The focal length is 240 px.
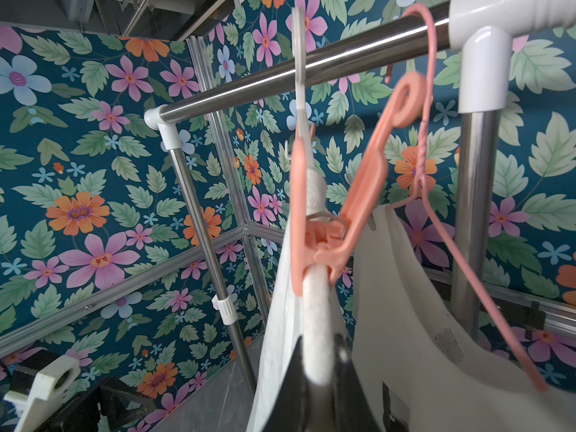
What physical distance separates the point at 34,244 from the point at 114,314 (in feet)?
0.755

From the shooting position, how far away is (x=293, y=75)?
0.208m

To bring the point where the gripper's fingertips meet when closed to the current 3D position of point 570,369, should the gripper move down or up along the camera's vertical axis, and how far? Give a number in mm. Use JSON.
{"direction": "down", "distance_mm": 171}

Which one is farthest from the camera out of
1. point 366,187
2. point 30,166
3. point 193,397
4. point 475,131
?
point 193,397

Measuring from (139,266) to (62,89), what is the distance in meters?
0.414

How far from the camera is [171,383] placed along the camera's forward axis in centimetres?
81.4

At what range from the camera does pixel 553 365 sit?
0.343 metres

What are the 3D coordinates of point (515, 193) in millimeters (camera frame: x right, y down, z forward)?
(313, -29, 302)

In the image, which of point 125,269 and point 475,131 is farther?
point 125,269

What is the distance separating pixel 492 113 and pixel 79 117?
762 mm

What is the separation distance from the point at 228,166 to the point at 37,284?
0.500m

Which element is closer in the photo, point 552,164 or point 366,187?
point 366,187

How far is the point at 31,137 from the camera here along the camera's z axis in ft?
1.820

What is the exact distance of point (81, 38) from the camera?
22.84 inches

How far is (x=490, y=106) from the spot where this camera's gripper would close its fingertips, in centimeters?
15.3

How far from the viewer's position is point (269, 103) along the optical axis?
59.2cm

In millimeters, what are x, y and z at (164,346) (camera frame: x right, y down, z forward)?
(-367, 368, 786)

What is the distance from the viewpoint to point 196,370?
860 millimetres

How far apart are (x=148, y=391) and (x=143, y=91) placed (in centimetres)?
78.9

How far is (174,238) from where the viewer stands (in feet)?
2.488

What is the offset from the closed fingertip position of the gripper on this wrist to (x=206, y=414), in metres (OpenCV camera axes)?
(-0.240, 0.478, 0.636)

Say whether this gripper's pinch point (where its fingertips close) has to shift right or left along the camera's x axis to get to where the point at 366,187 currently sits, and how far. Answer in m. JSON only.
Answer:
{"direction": "right", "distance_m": 0.019}

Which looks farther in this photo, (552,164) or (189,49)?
(189,49)

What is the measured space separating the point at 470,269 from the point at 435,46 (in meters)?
0.132

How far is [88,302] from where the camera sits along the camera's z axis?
0.621 meters

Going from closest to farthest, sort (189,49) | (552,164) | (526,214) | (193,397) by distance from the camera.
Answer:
(552,164) → (526,214) → (189,49) → (193,397)

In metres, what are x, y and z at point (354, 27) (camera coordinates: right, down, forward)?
(0.108, -0.286, 0.379)
